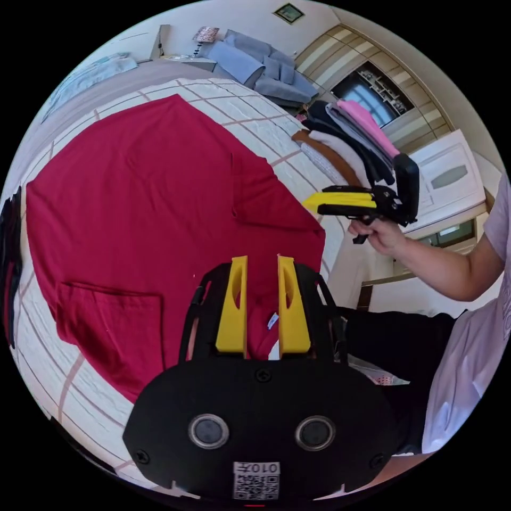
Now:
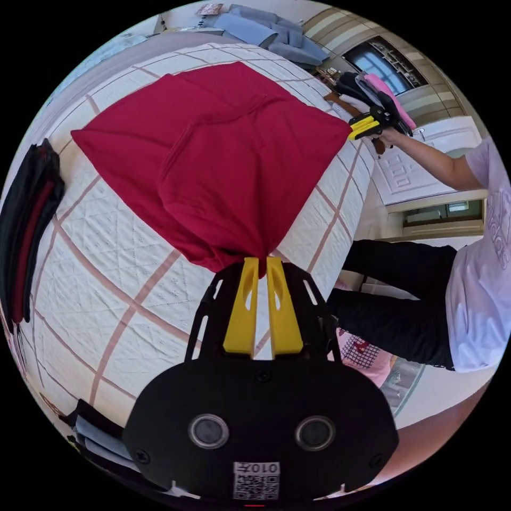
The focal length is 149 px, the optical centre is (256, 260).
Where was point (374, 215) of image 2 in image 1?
[362, 253]
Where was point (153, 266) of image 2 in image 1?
[72, 357]
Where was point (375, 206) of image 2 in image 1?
[361, 246]
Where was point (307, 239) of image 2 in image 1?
hidden
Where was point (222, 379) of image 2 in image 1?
on the gripper
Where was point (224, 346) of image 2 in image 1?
on the gripper
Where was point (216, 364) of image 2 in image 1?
on the gripper
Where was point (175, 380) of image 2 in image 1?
on the gripper
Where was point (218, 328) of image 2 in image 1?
on the gripper
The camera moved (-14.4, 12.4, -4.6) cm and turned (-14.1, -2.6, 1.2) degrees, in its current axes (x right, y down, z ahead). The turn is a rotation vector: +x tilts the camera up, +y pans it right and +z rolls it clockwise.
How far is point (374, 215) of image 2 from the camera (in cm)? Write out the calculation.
Match in image 1: (362, 253)
Lens distortion: too large to triangulate
Depth: about 147.1 cm
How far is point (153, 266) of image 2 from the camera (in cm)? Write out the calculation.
Match in image 1: (72, 357)
Lens distortion: too large to triangulate
Depth: about 16.8 cm
